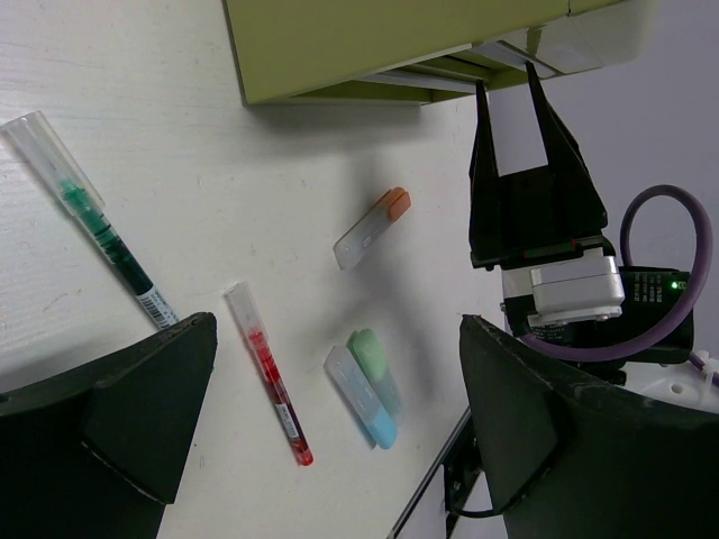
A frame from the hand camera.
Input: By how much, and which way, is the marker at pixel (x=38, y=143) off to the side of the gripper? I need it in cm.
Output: Left: 11.4 centimeters.
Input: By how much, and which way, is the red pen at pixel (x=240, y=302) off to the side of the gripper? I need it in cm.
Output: Left: 5.9 centimeters.
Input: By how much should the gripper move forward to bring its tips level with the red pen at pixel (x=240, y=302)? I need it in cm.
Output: Approx. 6.6 centimeters.
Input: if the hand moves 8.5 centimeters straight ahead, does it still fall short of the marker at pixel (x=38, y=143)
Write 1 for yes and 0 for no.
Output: 0
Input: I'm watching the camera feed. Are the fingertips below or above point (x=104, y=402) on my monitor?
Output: Above.
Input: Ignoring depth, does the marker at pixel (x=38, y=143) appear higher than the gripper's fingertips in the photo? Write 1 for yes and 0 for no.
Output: 1.
